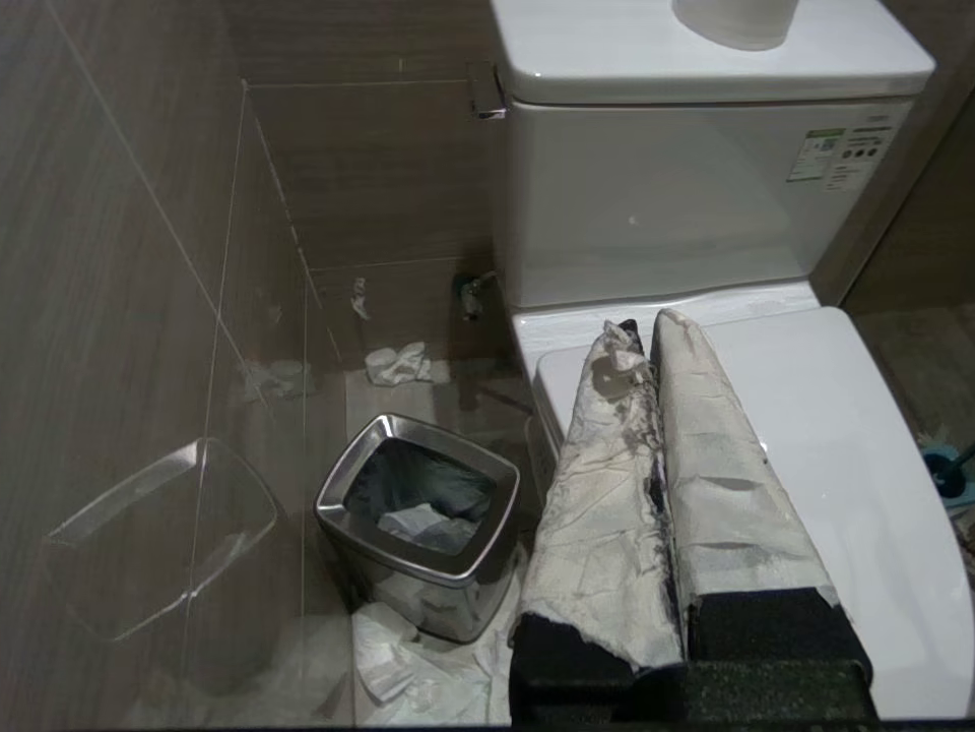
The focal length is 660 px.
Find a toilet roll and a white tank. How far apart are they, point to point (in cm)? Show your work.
Toilet roll: at (751, 32), depth ≈ 60.9 cm
White tank: at (692, 150), depth ≈ 65.8 cm
Difference in the image plane ≈ 10.7 cm
Depth difference = 65.8 − 60.9 = 4.9 cm
Total distance = √(difference in the image plane² + depth difference²) = √(10.7² + 4.9²) = 11.8 cm
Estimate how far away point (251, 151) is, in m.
0.77
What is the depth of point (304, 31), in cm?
73.4
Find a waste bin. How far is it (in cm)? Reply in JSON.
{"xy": [416, 496], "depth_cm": 94.5}
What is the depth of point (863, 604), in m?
0.63
